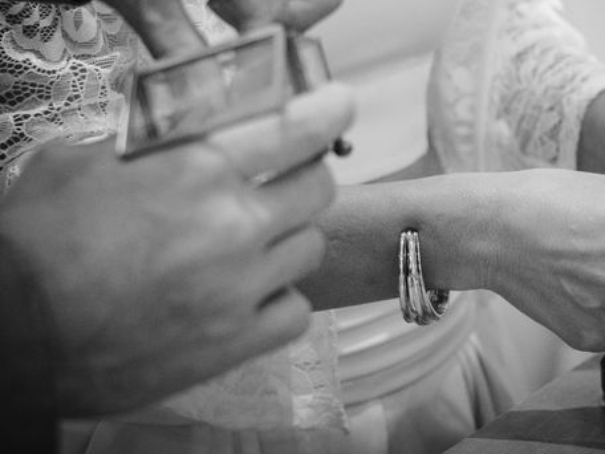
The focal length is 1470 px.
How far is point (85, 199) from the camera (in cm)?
63.1
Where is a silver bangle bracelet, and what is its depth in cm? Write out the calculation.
Location: (414, 284)
Edge pixels: (402, 231), (426, 324)
Size in pixels = √((426 - 402)² + (324 - 231)²) = 96 px
Physical size ≈ 5.7 cm
Distance from the camera = focal length × physical size / size in pixels = 1470 × 5.7 / 96 = 87.3 cm
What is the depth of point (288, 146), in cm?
63.7
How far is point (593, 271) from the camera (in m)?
0.85
